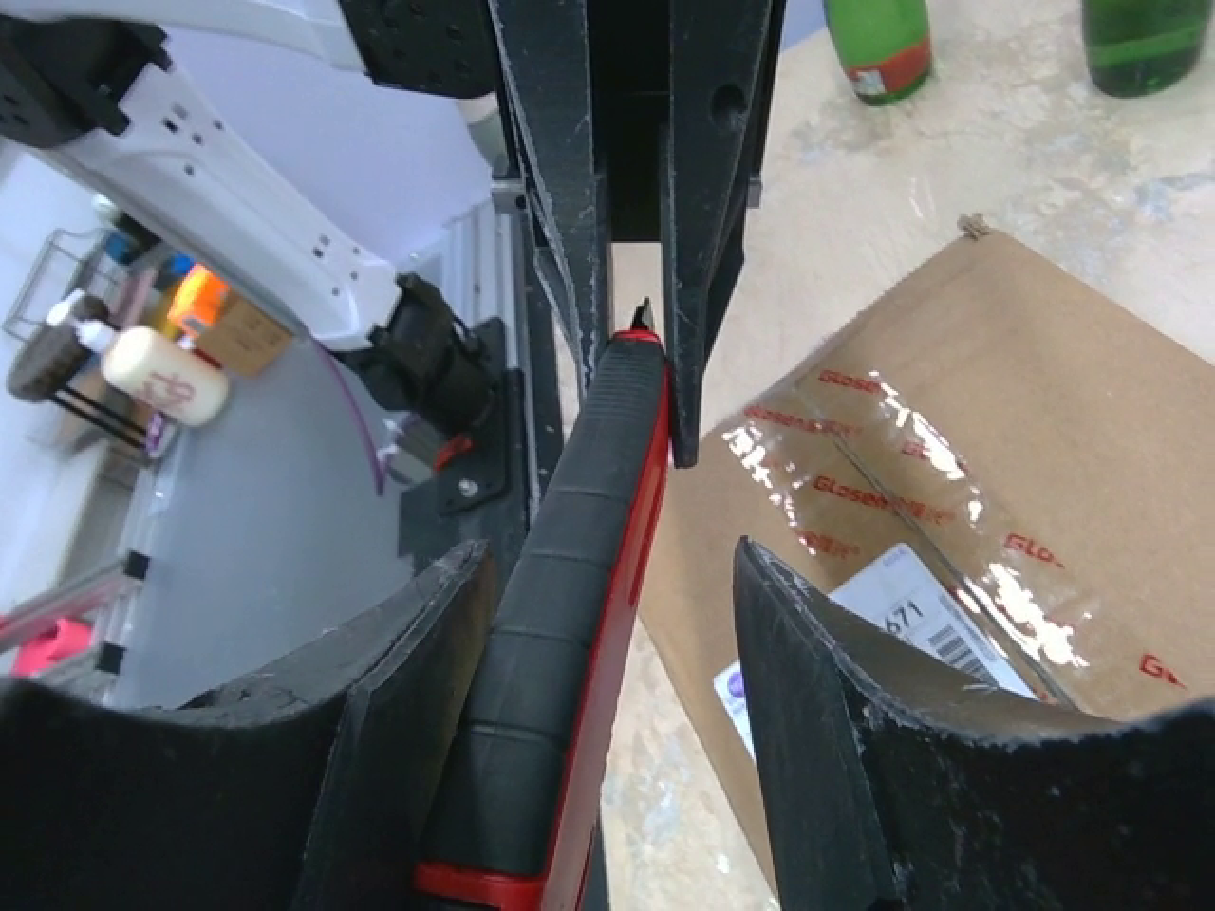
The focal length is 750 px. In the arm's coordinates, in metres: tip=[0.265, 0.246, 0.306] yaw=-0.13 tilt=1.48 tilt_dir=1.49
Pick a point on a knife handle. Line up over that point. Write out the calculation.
Knife handle: pixel (572, 629)
Spot straight below the gripper: (615, 556)
Error right in the image: about 0.011 m, after correcting for the viewing angle (in raw pixels, the point is left of the landing spot)
Error up in the image: about -0.027 m
Image right, in the arm's axes = (cos(yaw), sin(yaw)) = (cos(-0.13), sin(-0.13)) = (0.992, -0.130)
Image up, in the arm's axes = (-sin(yaw), cos(yaw)) = (0.130, 0.992)
Move = error right * image right + error up * image up = 0.011 * (0.992, -0.130) + (-0.027) * (0.130, 0.992) = (0.007, -0.028) m
New position = tip + move = (0.265, 0.246) + (0.007, -0.028) = (0.272, 0.218) m
Length of the move = sqrt(0.007^2 + (-0.028)^2) = 0.029 m
Lined up before moving (within 0.02 m)? 0.029 >= 0.02, so no
